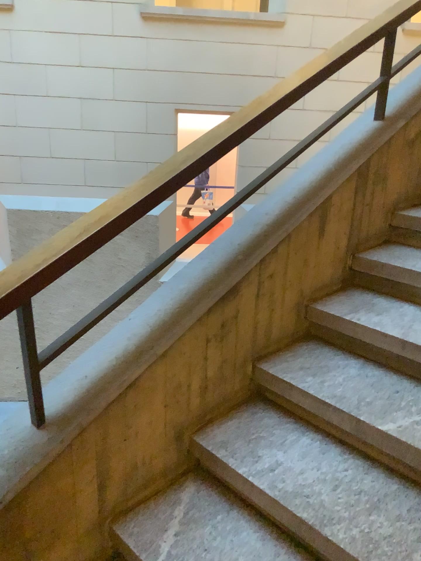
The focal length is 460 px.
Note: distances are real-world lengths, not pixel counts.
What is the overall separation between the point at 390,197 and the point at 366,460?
124cm

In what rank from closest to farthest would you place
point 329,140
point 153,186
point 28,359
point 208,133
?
point 28,359 < point 153,186 < point 208,133 < point 329,140

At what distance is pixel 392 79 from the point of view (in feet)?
7.60

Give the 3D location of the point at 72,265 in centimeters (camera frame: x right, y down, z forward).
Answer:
(-34, -2, 117)

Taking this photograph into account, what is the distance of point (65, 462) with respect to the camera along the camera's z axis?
4.07 ft

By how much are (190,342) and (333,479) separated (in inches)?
23.3

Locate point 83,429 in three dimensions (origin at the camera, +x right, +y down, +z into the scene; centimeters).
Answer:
(-34, 42, 125)

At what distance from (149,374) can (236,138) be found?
787 mm

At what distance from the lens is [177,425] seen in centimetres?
153

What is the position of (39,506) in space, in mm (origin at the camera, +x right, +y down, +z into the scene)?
(-447, 609, 1219)

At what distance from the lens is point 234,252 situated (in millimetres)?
1655

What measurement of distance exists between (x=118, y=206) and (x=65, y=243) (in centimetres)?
17

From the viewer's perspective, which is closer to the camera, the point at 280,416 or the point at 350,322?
the point at 280,416

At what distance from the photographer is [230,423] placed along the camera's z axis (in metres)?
1.62

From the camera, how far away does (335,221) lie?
1.92 m

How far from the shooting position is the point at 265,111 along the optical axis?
5.10 feet

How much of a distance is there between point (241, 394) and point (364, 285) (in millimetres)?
760

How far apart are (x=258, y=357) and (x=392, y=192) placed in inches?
41.6

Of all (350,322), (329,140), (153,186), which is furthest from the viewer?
(329,140)

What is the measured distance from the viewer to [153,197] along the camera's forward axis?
51.3 inches

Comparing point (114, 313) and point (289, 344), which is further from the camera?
point (289, 344)

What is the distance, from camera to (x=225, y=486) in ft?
4.92

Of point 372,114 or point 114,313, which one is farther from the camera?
point 372,114
